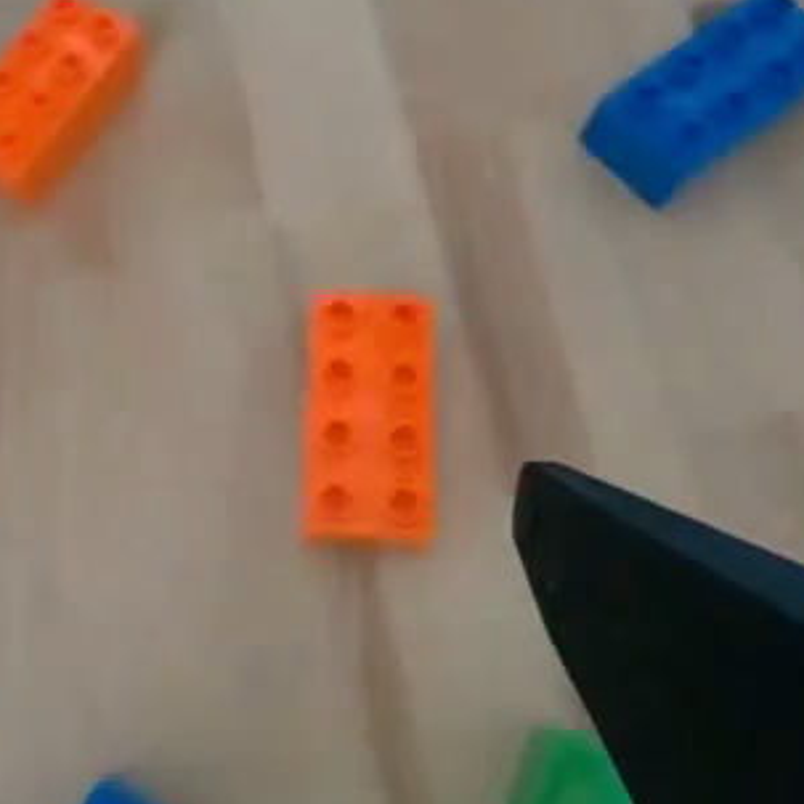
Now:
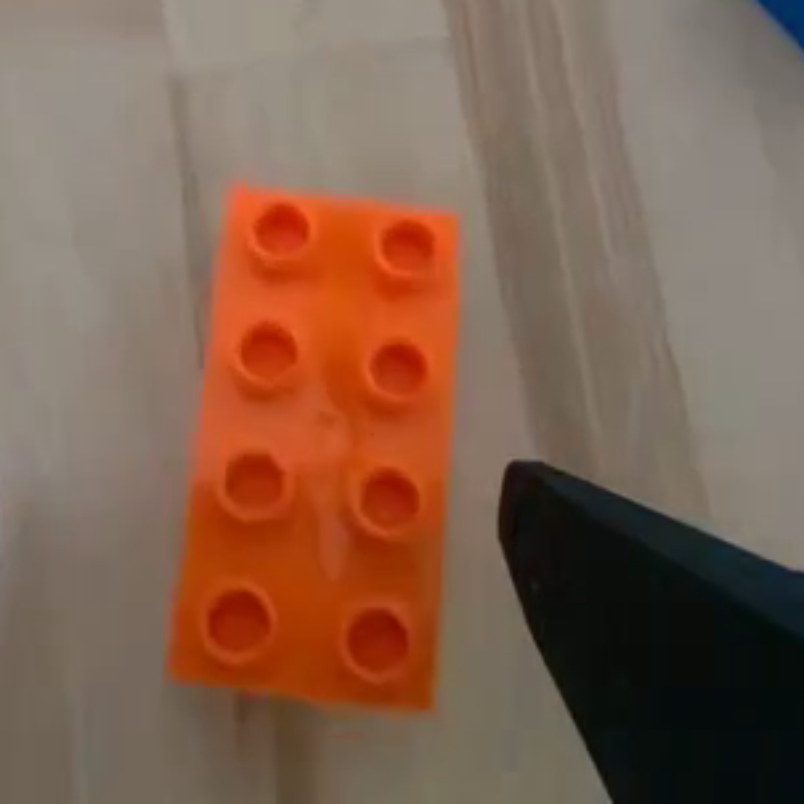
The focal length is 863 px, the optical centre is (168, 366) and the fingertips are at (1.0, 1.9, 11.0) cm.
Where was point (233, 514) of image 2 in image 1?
[327, 450]
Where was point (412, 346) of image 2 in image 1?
[409, 365]
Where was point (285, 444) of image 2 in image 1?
[351, 416]
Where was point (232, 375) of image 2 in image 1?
[322, 386]
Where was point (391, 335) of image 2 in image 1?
[399, 361]
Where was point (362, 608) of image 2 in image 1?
[395, 489]
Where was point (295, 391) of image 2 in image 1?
[353, 391]
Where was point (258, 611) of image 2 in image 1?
[344, 494]
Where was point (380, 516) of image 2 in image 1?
[400, 444]
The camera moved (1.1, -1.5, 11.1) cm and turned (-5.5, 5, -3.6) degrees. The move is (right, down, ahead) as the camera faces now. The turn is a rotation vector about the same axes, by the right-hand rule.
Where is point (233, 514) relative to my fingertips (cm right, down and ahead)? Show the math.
Same point in image 1: (327, 450)
Lens distortion: small
With the camera's turn undone = (327, 450) rotated by (5.5, -5, 3.6) degrees = (247, 374)
Parallax in y = 374 − 514 = -140 px
Pixels from centre = 374 − 366 = 8 px
Depth = (focal length × move down − pixels from centre × move ahead) ÷ parallax = (863 × (-1.5) − 8 × 11.1) ÷ (-140) = (-1294.5 − 88.8) ÷ (-140) = -1383.3 ÷ (-140) = 9.9 cm
Right of the camera = (x − centre x) × depth ÷ focal length = (233 − 168) × 9.9 ÷ 863 = 0.7 cm
Down from the camera = (y − centre y) × depth ÷ focal length = (514 − 366) × 9.9 ÷ 863 = 1.7 cm
Offset = (right, down, depth) − fingertips = (0.7, 1.7, 9.9) − (1.0, 1.9, 11.0) = (-0.3, -0.2, -1.1) cm
Between the fingers? yes
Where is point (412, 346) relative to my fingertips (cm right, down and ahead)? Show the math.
Same point in image 1: (409, 365)
Lens distortion: small
With the camera's turn undone = (409, 365) rotated by (5.5, -5, 3.6) degrees = (332, 295)
Parallax in x = 332 − 412 = -80 px
Pixels from centre = 332 − 168 = 164 px
Depth = (focal length × move right − pixels from centre × move ahead) ÷ parallax = (863 × 1.1 − 164 × 11.1) ÷ (-80) = (949.3 − 1820.4) ÷ (-80) = -871.1 ÷ (-80) = 10.9 cm
Right of the camera = (x − centre x) × depth ÷ focal length = (412 − 168) × 10.9 ÷ 863 = 3.1 cm
Down from the camera = (y − centre y) × depth ÷ focal length = (346 − 366) × 10.9 ÷ 863 = -0.3 cm
Offset = (right, down, depth) − fingertips = (3.1, -0.3, 10.9) − (1.0, 1.9, 11.0) = (2.1, -2.2, -0.1) cm
Between the fingers? no
